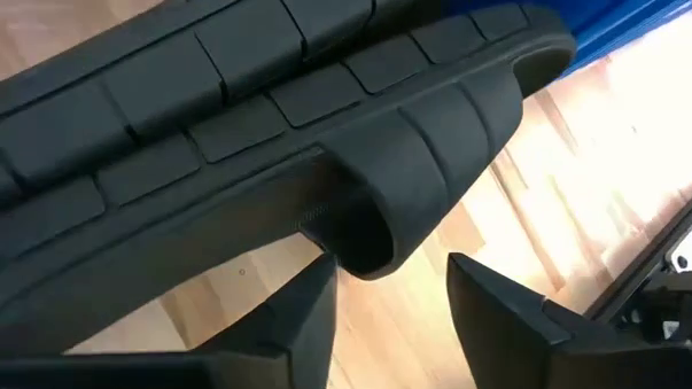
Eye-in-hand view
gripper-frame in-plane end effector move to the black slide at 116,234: left by 0.08m / up by 0.01m
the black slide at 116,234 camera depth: 0.10m
